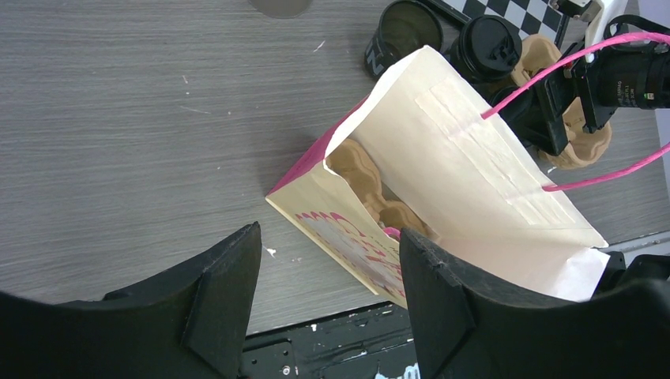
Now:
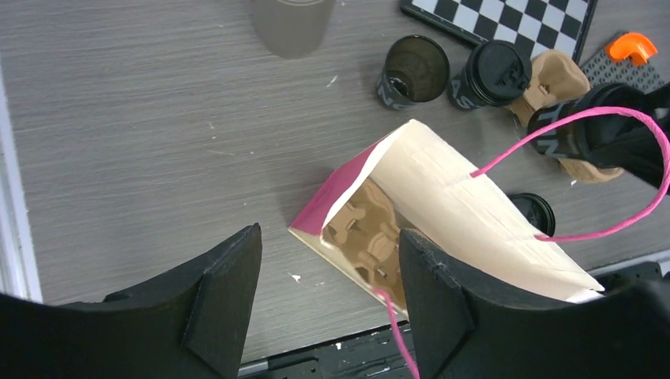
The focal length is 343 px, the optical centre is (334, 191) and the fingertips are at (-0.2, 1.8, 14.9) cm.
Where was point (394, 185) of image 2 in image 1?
[385, 147]
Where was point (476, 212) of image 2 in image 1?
[478, 165]
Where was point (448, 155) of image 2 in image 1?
[459, 92]
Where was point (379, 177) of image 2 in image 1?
[368, 137]
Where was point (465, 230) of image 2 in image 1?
[461, 191]
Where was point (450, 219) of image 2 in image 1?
[446, 179]
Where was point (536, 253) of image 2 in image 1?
[538, 209]
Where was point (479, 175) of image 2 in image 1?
[490, 116]
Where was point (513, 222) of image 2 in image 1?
[521, 172]
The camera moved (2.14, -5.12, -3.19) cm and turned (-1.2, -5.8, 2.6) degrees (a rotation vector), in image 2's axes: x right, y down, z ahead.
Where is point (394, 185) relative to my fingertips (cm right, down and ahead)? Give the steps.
In image 1: (385, 147)
Lens distortion: small
With the camera's turn undone = (385, 147) rotated by (1.2, 5.8, -2.6) degrees = (419, 136)
Parallax in y = 136 - 185 = -49 px
Pixels from centre = 136 - 191 = -55 px
Depth = (focal length * move down - pixels from centre * move ahead) / parallax = (343 * (-5.12) - (-55) * (-3.19)) / (-49) = (-1756.16 - 175.45) / (-49) = -1931.61 / (-49) = 39.4 cm
Right of the camera = (x - centre x) * depth / focal length = (394 - 334) * 39.4 / 343 = 6.9 cm
Down from the camera = (y - centre y) * depth / focal length = (185 - 191) * 39.4 / 343 = -0.7 cm
From the fingertips = (right, down, depth) - fingertips = (6.9, -0.7, 39.4) - (-0.2, 1.8, 14.9) = (7.1, -2.5, 24.5) cm
Would the fingertips close on that exact spot? no
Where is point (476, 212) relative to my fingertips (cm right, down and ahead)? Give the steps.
In image 1: (478, 165)
Lens distortion: small
With the camera's turn undone = (478, 165) rotated by (1.2, 5.8, -2.6) degrees = (520, 149)
Parallax in y = 149 - 212 = -63 px
Pixels from centre = 149 - 191 = -42 px
Depth = (focal length * move down - pixels from centre * move ahead) / parallax = (343 * (-5.12) - (-42) * (-3.19)) / (-63) = (-1756.16 - 133.98) / (-63) = -1890.14 / (-63) = 30.0 cm
Right of the camera = (x - centre x) * depth / focal length = (476 - 334) * 30.0 / 343 = 12.4 cm
Down from the camera = (y - centre y) * depth / focal length = (212 - 191) * 30.0 / 343 = 1.8 cm
From the fingertips = (right, down, depth) - fingertips = (12.4, 1.8, 30.0) - (-0.2, 1.8, 14.9) = (12.6, 0.0, 15.1) cm
Would the fingertips close on that exact spot? no
